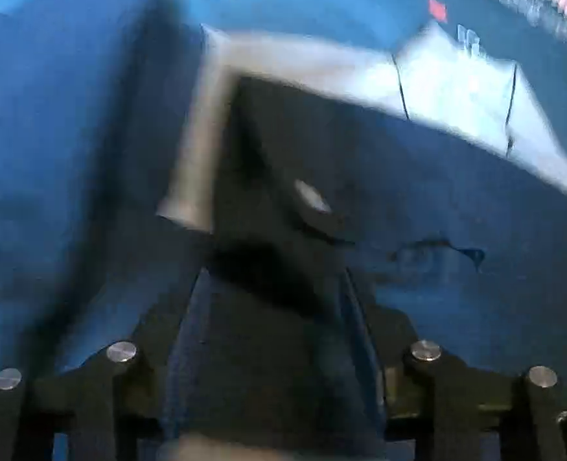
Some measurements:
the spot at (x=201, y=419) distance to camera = 0.13 m
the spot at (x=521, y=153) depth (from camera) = 0.27 m
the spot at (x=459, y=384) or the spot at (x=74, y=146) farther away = The spot at (x=74, y=146)
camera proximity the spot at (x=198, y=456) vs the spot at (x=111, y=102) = The spot at (x=198, y=456)
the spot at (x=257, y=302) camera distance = 0.16 m
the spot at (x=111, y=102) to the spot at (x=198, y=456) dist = 0.15 m
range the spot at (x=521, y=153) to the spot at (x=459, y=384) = 0.27 m
